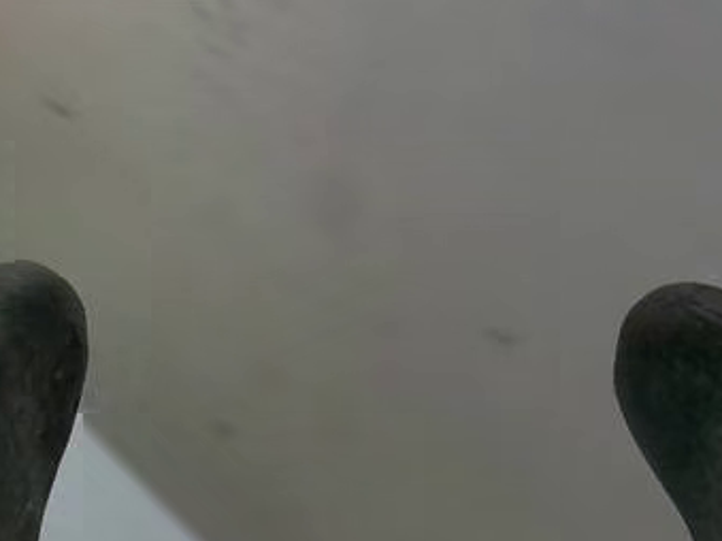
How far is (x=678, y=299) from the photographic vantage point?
0.321ft

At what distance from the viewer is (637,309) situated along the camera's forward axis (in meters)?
0.105

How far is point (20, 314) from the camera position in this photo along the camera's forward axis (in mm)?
85

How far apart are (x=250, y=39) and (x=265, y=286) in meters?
0.244

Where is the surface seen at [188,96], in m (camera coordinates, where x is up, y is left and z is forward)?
(0.181, 0.178, 0.886)

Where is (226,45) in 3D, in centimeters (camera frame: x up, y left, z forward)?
(22.6, 13.4, 85.7)

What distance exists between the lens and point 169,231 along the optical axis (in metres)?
0.911

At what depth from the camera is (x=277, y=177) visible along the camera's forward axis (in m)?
0.839

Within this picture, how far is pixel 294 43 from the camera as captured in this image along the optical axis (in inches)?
32.32

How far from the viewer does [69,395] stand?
0.309ft

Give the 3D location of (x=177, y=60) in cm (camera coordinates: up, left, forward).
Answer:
(22.1, 19.1, 89.2)

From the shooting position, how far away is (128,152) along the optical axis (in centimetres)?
94.2

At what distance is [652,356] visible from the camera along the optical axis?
98 millimetres
